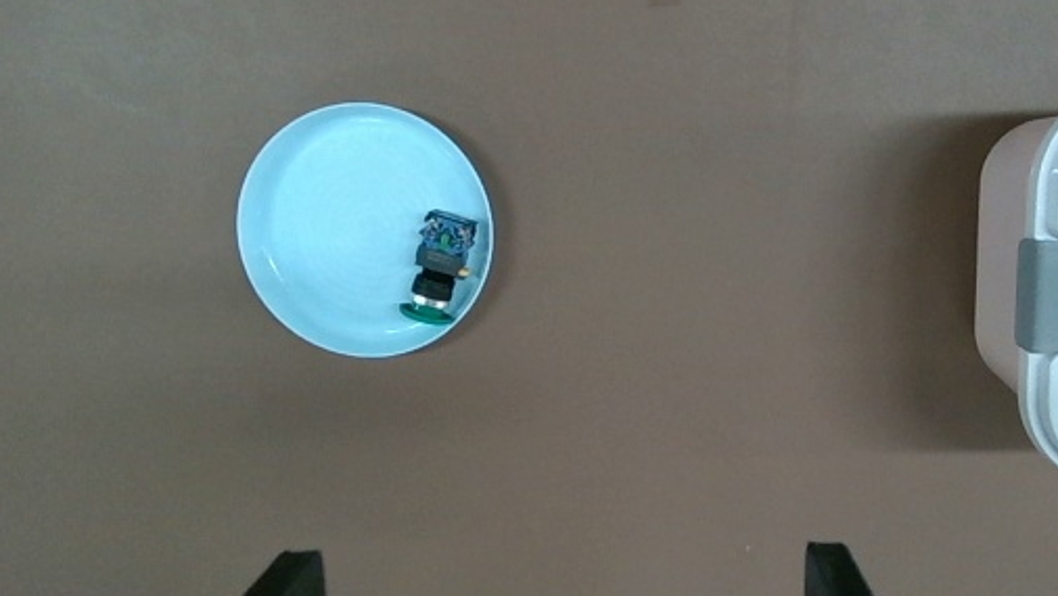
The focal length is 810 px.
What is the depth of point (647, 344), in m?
0.610
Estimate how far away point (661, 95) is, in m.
0.583
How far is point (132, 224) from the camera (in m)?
0.600
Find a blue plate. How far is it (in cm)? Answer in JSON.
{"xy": [343, 187], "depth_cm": 59.1}
